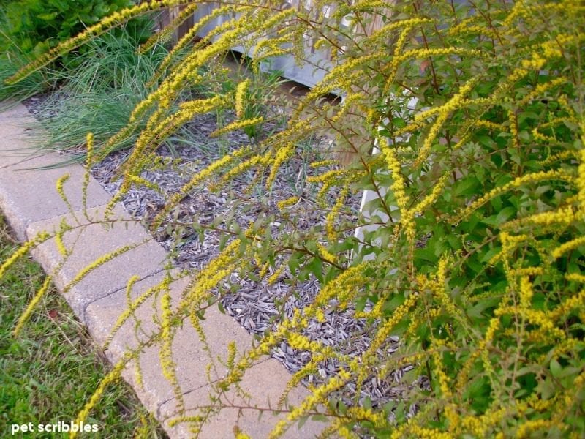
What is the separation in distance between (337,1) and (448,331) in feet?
3.50

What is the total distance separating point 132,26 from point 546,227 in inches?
163

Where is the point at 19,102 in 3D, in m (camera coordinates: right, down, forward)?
(-2.17, -0.93, 4.27)

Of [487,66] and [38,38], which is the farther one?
[38,38]

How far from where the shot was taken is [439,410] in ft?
3.96

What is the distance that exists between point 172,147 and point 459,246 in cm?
250

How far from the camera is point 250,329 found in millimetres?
2340

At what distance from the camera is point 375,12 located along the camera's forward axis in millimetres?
1782

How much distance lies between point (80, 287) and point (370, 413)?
1676mm

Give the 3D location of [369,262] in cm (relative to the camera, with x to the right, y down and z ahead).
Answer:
(22, 12, 150)

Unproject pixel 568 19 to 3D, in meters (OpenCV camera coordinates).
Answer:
(0.59, -0.43, 1.15)

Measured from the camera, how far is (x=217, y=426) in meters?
1.84

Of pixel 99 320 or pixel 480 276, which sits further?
pixel 99 320

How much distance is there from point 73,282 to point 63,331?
1.13m

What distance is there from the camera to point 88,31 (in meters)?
1.38

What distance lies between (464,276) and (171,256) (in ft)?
2.80

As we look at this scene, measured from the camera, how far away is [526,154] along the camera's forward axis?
1.50 meters

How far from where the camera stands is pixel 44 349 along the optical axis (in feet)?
7.62

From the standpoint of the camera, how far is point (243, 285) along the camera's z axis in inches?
102

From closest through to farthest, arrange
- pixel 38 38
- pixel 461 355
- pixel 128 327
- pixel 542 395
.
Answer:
pixel 542 395 → pixel 461 355 → pixel 128 327 → pixel 38 38

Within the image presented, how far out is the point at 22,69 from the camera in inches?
54.7

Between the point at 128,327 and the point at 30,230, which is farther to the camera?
the point at 30,230

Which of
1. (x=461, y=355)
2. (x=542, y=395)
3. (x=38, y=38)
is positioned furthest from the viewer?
(x=38, y=38)
